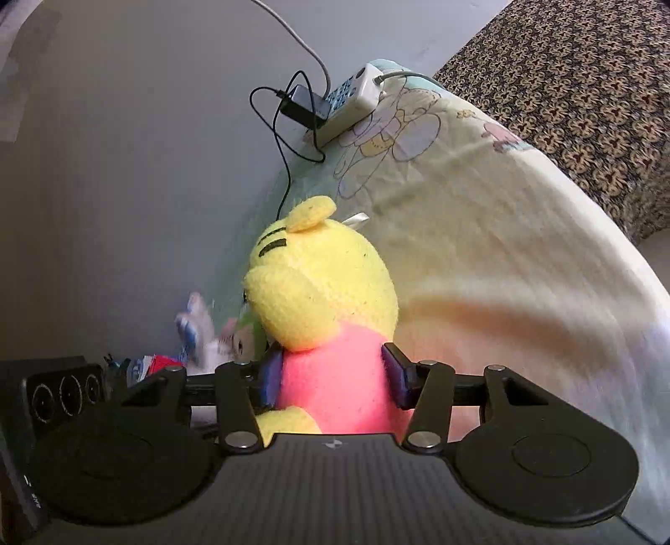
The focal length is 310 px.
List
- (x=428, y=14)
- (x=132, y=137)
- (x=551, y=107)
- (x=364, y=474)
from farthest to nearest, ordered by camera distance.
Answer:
(x=132, y=137), (x=428, y=14), (x=551, y=107), (x=364, y=474)

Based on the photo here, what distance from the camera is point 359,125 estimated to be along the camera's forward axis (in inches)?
16.12

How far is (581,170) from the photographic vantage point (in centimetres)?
24.5

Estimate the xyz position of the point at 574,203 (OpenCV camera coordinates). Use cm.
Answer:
(14.0, -4.0, 14.1)

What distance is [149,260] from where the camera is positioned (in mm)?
742

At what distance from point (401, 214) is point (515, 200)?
4.27 inches

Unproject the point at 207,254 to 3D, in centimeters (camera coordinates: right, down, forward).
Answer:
(-33.1, -4.6, 76.2)

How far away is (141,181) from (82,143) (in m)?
0.185

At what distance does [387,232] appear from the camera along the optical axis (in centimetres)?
27.4

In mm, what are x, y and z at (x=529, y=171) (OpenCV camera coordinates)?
(130, -67, 173)

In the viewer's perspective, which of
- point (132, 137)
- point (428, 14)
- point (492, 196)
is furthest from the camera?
point (132, 137)

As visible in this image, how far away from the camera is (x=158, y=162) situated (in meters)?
0.570

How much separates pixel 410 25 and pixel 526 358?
0.605m

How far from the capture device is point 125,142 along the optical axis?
517mm

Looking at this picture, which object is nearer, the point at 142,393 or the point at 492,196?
the point at 142,393

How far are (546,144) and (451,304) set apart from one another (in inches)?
10.56

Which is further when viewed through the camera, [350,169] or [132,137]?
[132,137]

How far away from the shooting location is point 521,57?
1.147 feet

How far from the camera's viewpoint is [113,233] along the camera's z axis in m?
0.662

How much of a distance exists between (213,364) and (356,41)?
573 millimetres

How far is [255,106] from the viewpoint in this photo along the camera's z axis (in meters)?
0.533

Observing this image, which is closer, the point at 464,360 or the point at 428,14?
the point at 464,360

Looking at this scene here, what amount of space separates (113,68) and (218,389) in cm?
67.3
